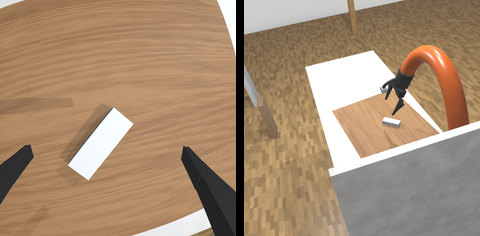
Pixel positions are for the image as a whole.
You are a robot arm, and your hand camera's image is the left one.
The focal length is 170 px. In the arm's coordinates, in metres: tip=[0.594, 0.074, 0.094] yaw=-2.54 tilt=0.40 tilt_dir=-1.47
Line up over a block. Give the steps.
Block: pixel (100, 143)
Where the gripper would land: (97, 136)
Error right in the picture ~ 0.003 m
Error up in the picture ~ -0.009 m
Picture right, in the arm's axes = (cos(yaw), sin(yaw)) = (cos(-2.54), sin(-2.54)) = (-0.824, -0.566)
Picture up, in the arm's axes = (-sin(yaw), cos(yaw)) = (0.566, -0.824)
Move = error right * picture right + error up * picture up = 0.003 * (-0.824, -0.566) + (-0.009) * (0.566, -0.824) = (-0.008, 0.006) m
Goal = tip + move = (0.594, 0.074) + (-0.008, 0.006) = (0.586, 0.080) m
Distance to move = sqrt((-0.008)**2 + 0.006**2) = 0.010 m
Lined up already (within 0.02 m)? 0.010 < 0.02, so yes
